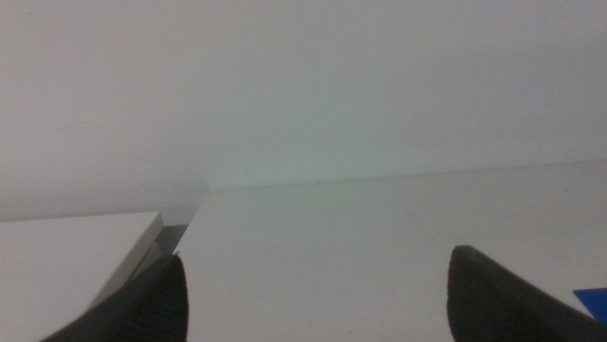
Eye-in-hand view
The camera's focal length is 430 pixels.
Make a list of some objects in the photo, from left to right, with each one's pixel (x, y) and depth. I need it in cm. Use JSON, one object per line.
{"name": "white cabinet", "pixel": [52, 271], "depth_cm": 50.8}
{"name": "white cabinet", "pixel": [366, 260], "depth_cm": 46.0}

